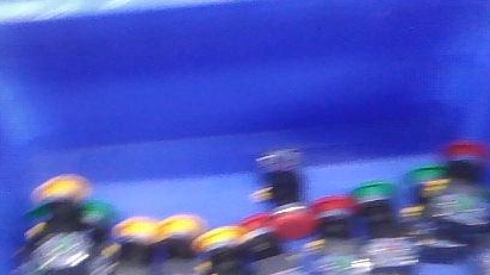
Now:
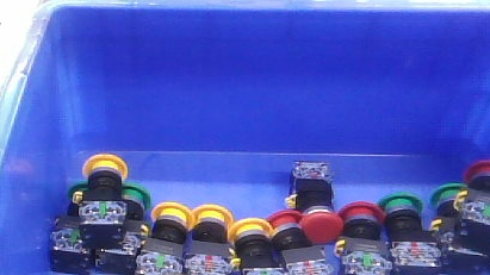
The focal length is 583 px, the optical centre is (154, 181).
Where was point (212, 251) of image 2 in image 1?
[184, 270]
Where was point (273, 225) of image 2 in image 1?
[243, 231]
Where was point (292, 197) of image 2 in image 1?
[261, 191]
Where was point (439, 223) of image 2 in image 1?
[413, 211]
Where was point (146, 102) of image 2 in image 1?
[97, 104]
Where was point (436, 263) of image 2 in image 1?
[412, 260]
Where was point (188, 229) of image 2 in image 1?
[157, 245]
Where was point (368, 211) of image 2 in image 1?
[341, 204]
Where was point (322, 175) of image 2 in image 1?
[287, 165]
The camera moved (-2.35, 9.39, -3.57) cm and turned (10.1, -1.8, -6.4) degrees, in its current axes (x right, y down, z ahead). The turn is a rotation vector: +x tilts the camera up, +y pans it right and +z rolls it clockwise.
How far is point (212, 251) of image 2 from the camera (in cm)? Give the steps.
Same point in image 1: (184, 270)
Lens distortion: small
Corrected for the turn = (184, 270) rotated by (-10.1, 1.8, 6.4) degrees = (188, 383)
Disparity in y = 383 - 251 = 132 px
Pixels from centre = 383 - 181 = 202 px
Depth = (focal length * move down - pixels from centre * move ahead) / disparity = (583 * 9.39 - 202 * (-3.57)) / 132 = (5474.37 - (-721.14)) / 132 = 6195.51 / 132 = 46.9 cm
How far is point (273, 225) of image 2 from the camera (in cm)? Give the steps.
Same point in image 1: (243, 231)
Lens distortion: small
Corrected for the turn = (243, 231) rotated by (-10.1, 1.8, 6.4) degrees = (253, 349)
Disparity in y = 349 - 225 = 124 px
Pixels from centre = 349 - 181 = 168 px
Depth = (focal length * move down - pixels from centre * move ahead) / disparity = (583 * 9.39 - 168 * (-3.57)) / 124 = (5474.37 - (-599.76)) / 124 = 6074.13 / 124 = 49.0 cm
